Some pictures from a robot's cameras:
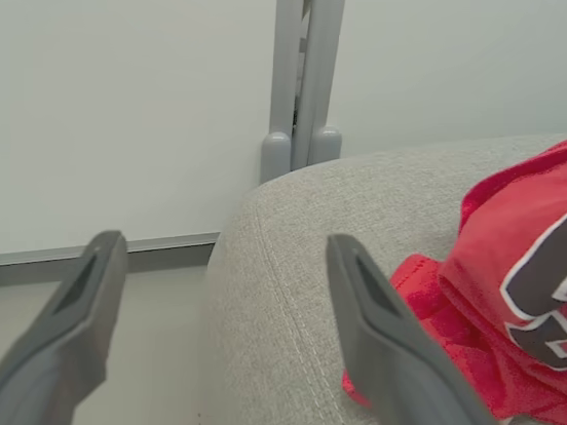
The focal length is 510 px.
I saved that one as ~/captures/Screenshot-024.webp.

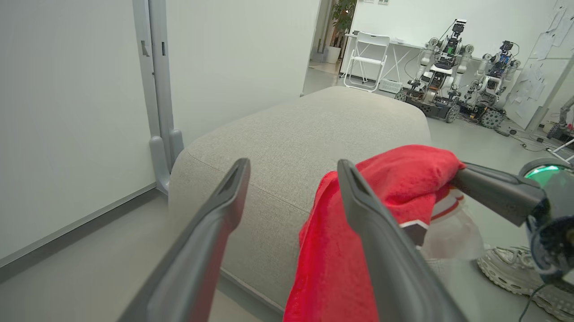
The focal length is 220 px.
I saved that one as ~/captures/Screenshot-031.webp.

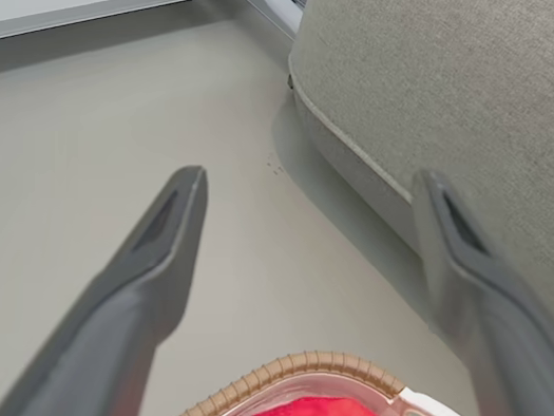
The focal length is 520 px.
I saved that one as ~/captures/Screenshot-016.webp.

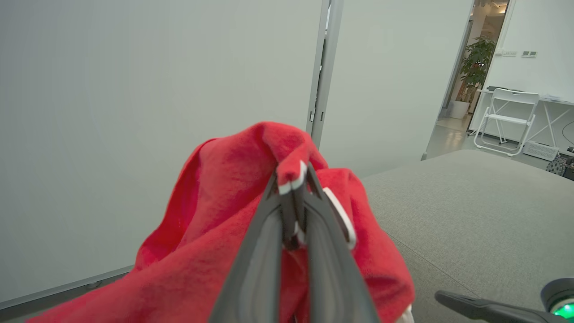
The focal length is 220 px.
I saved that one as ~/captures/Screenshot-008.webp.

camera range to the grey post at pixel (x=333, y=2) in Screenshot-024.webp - 55 centimeters
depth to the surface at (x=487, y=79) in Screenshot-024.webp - 66 centimeters
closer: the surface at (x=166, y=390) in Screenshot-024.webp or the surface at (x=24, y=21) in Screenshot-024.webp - The surface at (x=24, y=21) in Screenshot-024.webp
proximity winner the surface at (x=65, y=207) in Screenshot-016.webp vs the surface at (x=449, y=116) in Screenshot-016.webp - The surface at (x=449, y=116) in Screenshot-016.webp
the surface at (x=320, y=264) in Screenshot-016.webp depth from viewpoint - 48 centimeters
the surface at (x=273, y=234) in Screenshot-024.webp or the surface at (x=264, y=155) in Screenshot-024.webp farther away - The surface at (x=264, y=155) in Screenshot-024.webp
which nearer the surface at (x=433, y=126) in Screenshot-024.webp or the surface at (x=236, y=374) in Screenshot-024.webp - The surface at (x=236, y=374) in Screenshot-024.webp
